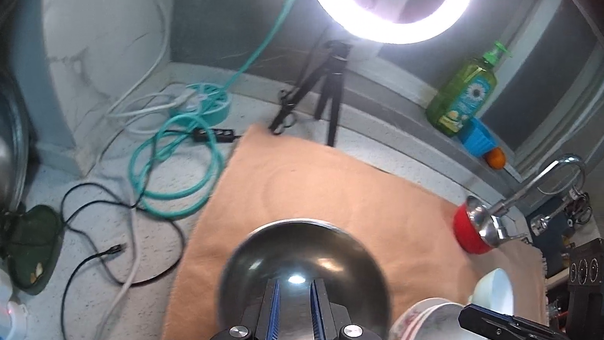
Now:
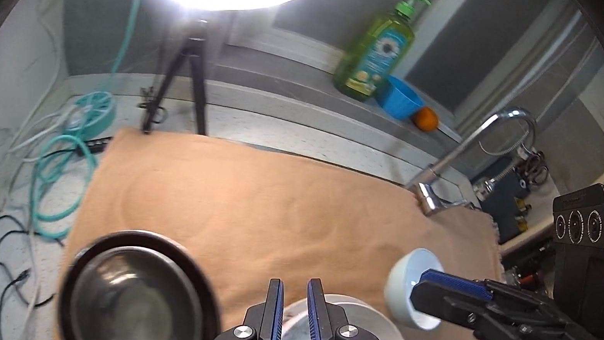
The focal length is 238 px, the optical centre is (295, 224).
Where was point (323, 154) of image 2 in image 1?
[418, 180]
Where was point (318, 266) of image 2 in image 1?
[427, 275]
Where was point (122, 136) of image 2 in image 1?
[254, 131]
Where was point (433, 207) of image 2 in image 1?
[501, 238]
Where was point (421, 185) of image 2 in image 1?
[494, 218]
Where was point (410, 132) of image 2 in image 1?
[483, 168]
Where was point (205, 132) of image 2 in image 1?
[333, 144]
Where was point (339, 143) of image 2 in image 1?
[428, 173]
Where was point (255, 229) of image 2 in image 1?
[383, 238]
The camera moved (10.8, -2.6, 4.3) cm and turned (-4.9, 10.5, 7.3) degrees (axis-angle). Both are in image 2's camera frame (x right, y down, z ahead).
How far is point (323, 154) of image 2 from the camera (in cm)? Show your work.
In image 1: (418, 180)
Lens distortion: too large to triangulate
Depth by eye ≈ 44.8 cm
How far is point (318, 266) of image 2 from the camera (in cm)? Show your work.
In image 1: (427, 275)
Lens distortion: too large to triangulate
Depth by eye ≈ 28.7 cm
